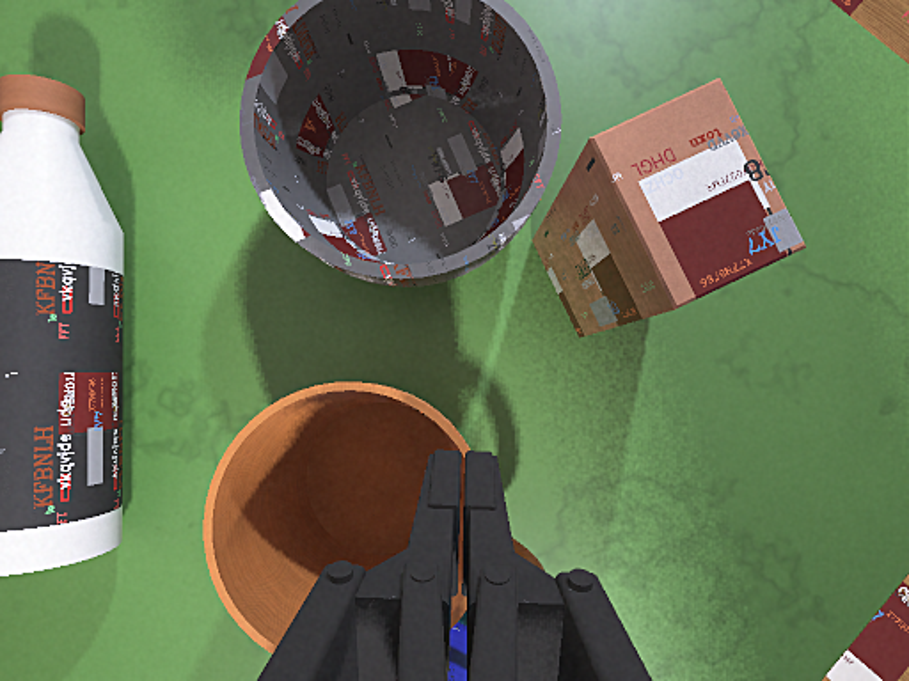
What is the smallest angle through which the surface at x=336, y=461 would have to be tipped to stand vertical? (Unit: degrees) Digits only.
90
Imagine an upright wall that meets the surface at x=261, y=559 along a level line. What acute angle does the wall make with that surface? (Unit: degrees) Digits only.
4
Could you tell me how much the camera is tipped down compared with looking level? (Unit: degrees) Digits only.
87
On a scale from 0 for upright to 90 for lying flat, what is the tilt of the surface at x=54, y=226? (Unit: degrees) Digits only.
47
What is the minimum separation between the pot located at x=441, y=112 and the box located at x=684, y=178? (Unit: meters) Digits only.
0.005
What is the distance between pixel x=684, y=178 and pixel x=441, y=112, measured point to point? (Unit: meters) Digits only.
0.151
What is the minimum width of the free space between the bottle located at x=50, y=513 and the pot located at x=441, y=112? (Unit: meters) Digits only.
0.069
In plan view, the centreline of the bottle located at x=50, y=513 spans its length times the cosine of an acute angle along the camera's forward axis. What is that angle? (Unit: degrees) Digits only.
2
